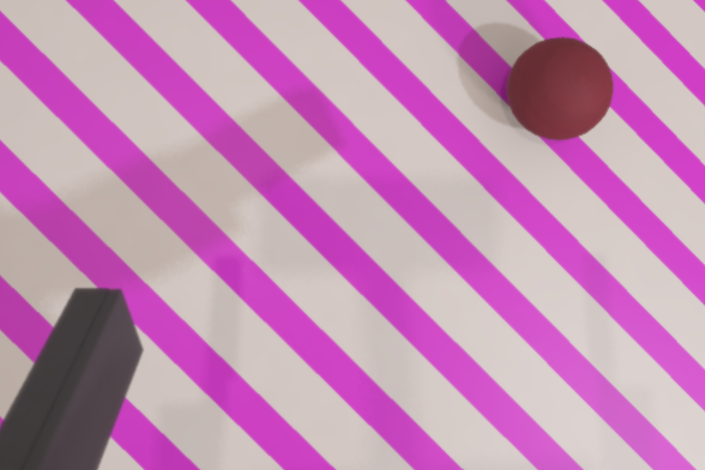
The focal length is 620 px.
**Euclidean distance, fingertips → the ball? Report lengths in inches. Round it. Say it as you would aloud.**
Four inches.

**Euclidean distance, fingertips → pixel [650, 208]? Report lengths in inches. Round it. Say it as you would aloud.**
Six inches.

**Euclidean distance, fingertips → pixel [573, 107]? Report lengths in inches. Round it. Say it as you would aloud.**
Four inches.

